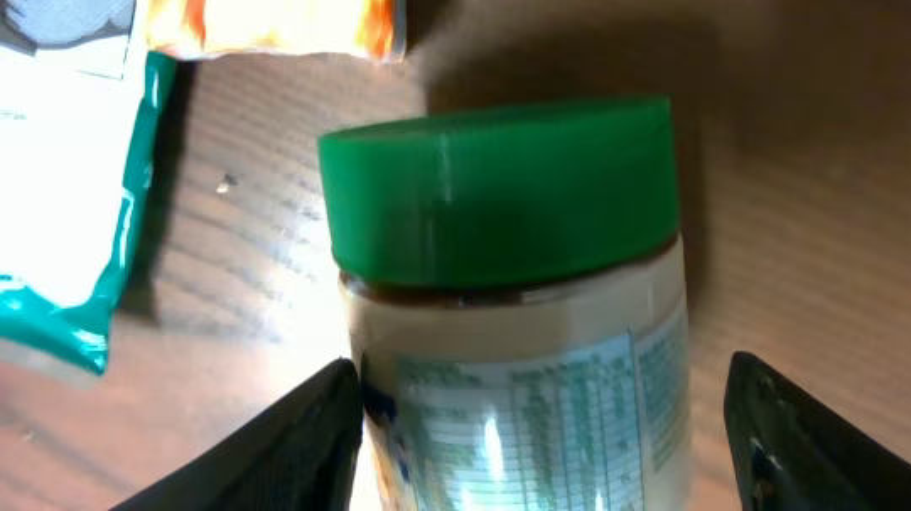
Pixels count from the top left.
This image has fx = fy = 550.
If the green lid and the green packet at (70, 206) traded places in a tray, with the green lid moving to where the green packet at (70, 206) is, which way in the image would the green lid move, right or left?
1: left
2: right
Answer: 1: left
Turning the photo 90 degrees so its right edge becomes the bottom, would the green packet at (70, 206) be above or below the gripper?
1: below
2: above
Answer: 2: above
With focus locked on the green lid, does the green packet at (70, 206) sit in front of the focus or behind the focus?
1: behind the focus
2: in front of the focus
Answer: 1: behind the focus
